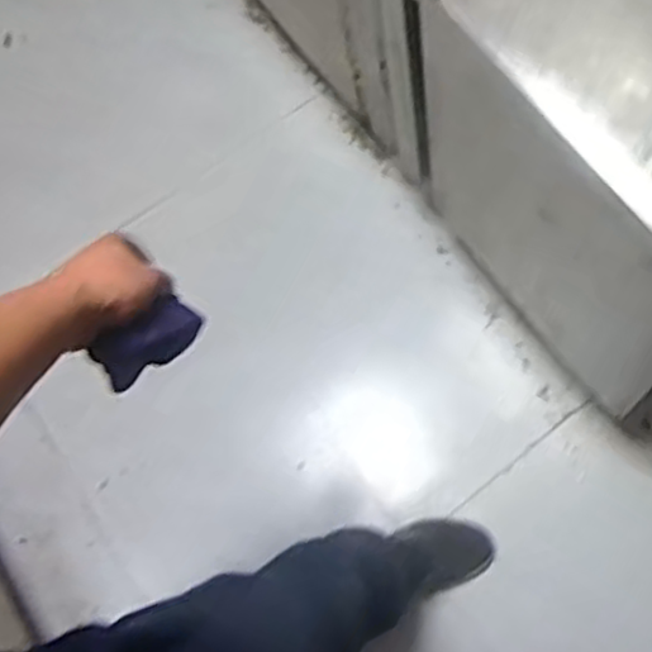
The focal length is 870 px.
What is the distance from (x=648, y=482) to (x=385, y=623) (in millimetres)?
541

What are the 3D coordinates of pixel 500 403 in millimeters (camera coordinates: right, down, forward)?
(310, 136, 1536)

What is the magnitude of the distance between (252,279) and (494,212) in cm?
64.0

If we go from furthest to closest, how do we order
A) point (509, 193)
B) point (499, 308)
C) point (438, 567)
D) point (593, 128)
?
1. point (499, 308)
2. point (438, 567)
3. point (509, 193)
4. point (593, 128)

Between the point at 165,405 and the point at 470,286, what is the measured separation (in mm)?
604

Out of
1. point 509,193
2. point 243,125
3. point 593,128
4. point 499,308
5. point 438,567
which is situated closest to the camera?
point 593,128

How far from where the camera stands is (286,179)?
171.3 centimetres

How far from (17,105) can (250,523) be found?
3.279 ft

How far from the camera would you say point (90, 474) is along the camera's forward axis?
5.295 ft

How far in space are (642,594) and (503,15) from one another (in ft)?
3.361

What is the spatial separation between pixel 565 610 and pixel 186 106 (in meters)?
1.185

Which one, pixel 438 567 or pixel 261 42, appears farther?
pixel 261 42

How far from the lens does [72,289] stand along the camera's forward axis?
26.29 inches

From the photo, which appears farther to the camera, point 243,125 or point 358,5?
point 243,125

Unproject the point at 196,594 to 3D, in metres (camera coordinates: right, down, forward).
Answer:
(-0.110, 0.233, 0.809)

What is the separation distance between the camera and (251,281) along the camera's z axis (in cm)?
170.3

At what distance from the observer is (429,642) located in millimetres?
1471

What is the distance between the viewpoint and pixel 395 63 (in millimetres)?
1165

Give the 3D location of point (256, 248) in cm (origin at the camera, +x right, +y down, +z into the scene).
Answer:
(-13.4, -15.3, 171.2)

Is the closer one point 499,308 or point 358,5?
point 358,5

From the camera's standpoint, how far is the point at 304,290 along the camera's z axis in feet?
5.526

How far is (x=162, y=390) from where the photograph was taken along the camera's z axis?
5.470 feet

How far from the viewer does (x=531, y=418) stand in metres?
1.508
